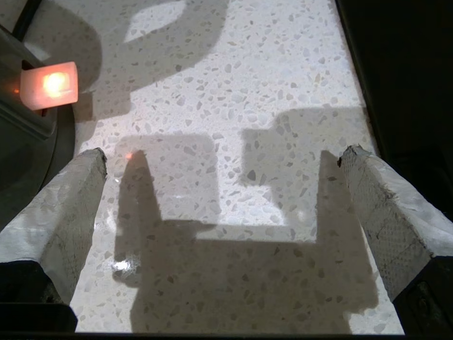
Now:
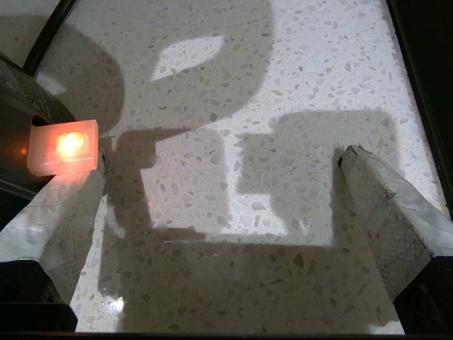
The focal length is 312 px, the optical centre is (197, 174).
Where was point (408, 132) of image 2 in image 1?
[340, 67]
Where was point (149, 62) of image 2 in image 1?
[122, 27]
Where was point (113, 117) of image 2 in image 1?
[93, 75]
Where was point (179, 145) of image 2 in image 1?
[150, 93]
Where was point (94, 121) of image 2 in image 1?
[73, 64]
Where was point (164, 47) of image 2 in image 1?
[134, 13]
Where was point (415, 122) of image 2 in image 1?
[346, 59]
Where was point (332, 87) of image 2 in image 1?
[277, 36]
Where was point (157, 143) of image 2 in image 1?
[131, 93]
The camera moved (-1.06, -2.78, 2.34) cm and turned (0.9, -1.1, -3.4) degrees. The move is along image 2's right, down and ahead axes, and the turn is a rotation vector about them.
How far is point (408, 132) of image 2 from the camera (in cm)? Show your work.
Same point in image 1: (340, 67)
Lens distortion: small
With the camera's turn undone = (340, 67) rotated by (-0.9, 1.1, 3.4) degrees = (353, 80)
Disparity in x = 353 - 408 = -55 px
Pixels from centre = 353 - 197 = 156 px
Depth = (focal length * move right - pixels from centre * move ahead) / disparity = (312 * (-1.06) - 156 * 2.34) / (-55) = (-330.72 - 365.04) / (-55) = -695.76 / (-55) = 12.7 cm
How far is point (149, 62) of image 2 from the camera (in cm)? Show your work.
Same point in image 1: (122, 27)
Lens distortion: small
With the camera's turn undone = (122, 27) rotated by (-0.9, 1.1, 3.4) degrees = (137, 30)
Disparity in y = 30 - 62 = -32 px
Pixels from centre = 30 - 174 = -144 px
Depth = (focal length * move down - pixels from centre * move ahead) / disparity = (312 * (-2.78) - (-144) * 2.34) / (-32) = (-867.36 - (-336.96)) / (-32) = -530.4 / (-32) = 16.6 cm
